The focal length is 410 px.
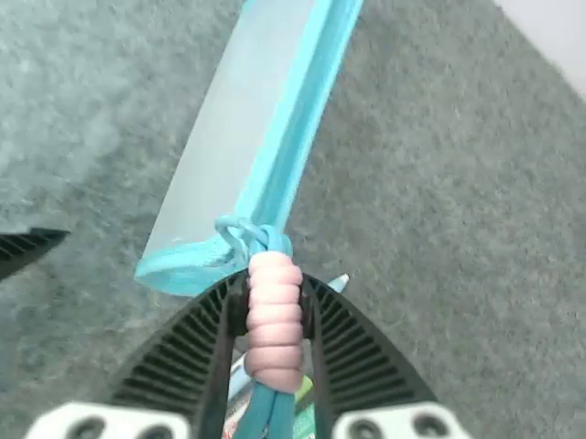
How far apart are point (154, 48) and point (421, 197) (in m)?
0.232

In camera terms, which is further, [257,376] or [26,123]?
[26,123]

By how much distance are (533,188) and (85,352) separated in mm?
363

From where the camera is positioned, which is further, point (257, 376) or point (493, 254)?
point (493, 254)

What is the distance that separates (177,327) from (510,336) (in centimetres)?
30.9

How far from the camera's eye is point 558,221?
0.352 metres

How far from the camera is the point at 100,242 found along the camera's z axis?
0.909 ft

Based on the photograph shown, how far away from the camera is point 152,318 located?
27.5cm

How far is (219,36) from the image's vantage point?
31.6cm

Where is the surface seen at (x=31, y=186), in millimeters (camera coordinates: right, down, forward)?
(-169, -19, 274)

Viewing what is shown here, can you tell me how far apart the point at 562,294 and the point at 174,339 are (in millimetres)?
352

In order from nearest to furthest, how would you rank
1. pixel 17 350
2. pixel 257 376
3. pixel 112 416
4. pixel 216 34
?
pixel 112 416
pixel 257 376
pixel 17 350
pixel 216 34

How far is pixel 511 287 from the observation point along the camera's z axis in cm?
33.4

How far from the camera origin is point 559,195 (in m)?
0.357

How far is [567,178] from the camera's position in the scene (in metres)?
0.361

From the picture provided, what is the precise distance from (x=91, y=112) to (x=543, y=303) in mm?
374

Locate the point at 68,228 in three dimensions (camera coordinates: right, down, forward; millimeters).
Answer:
(-146, 8, 275)

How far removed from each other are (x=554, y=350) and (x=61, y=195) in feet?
1.266

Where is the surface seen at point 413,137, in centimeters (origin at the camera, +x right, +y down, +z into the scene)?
(10.1, -6.3, 33.8)

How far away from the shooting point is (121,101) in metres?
0.294

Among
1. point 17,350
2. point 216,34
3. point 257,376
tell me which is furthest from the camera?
point 216,34

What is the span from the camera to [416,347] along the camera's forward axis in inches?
12.19

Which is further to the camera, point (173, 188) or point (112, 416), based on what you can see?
point (173, 188)
